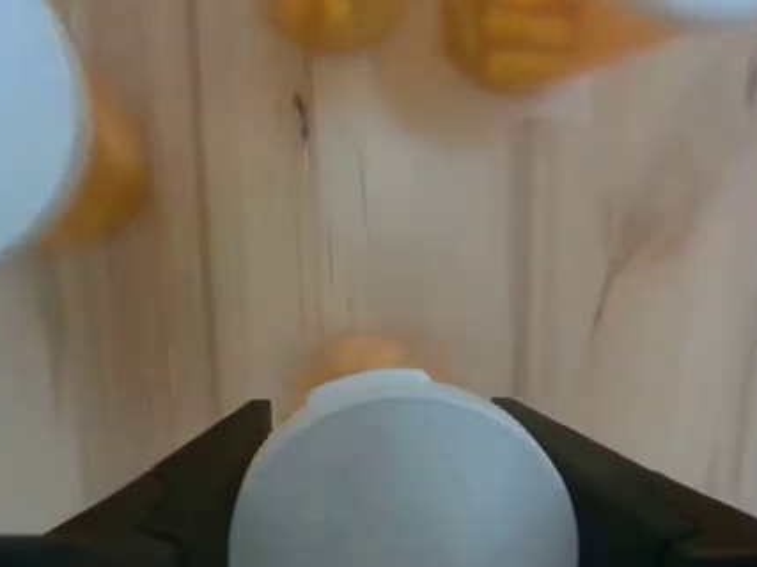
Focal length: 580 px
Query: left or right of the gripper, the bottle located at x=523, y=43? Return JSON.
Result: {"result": "right"}
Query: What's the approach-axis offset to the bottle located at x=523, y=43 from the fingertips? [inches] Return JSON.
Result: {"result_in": 1.7}
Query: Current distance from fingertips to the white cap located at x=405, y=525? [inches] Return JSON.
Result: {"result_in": 1.4}
